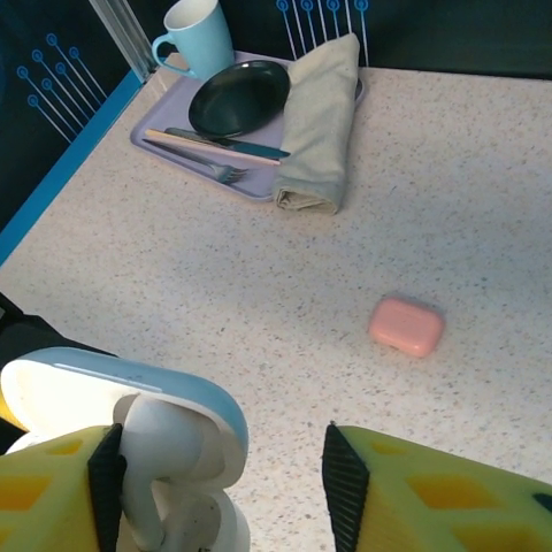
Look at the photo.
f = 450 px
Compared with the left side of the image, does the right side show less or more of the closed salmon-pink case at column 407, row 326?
more
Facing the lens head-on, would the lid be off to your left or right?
right
